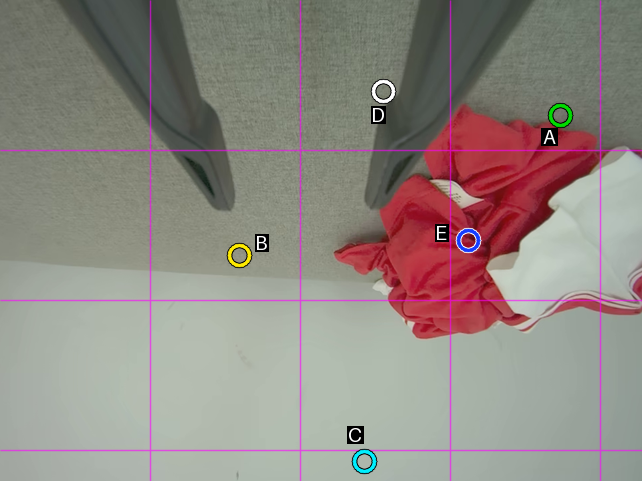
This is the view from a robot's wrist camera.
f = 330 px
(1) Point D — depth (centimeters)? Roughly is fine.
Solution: 19 cm, roughly.
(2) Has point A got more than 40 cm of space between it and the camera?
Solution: nope
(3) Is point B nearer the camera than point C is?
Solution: yep
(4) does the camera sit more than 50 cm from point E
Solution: nope
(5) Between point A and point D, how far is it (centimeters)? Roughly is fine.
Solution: 11 cm
